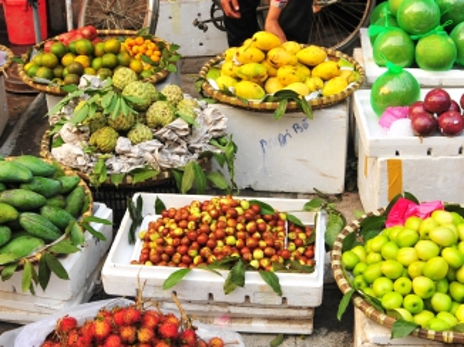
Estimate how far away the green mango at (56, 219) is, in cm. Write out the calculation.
Opposite edges: (43, 206), (68, 226)
Physical size ≈ 13.4 cm
Apparent size = √((68 - 43)² + (226 - 206)²) = 32 px
Focal length ≈ 800 px
Depth = focal length × physical size / apparent size = 800 × 13.4 / 32 = 335.0 cm
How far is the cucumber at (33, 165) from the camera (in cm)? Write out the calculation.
Opposite edges: (11, 157), (54, 176)
Physical size ≈ 21.3 cm
Apparent size = √((54 - 11)² + (176 - 157)²) = 47 px
Depth = focal length × physical size / apparent size = 800 × 21.3 / 47 = 362.6 cm
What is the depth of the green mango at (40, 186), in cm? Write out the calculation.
Opposite edges: (19, 186), (61, 189)
Physical size ≈ 18.0 cm
Apparent size = √((61 - 19)² + (189 - 186)²) = 42 px
Depth = focal length × physical size / apparent size = 800 × 18.0 / 42 = 342.9 cm
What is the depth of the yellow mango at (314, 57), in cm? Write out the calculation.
Opposite edges: (296, 56), (327, 56)
Physical size ≈ 16.4 cm
Apparent size = 327 - 296 = 31 px
Depth = focal length × physical size / apparent size = 800 × 16.4 / 31 = 423.2 cm
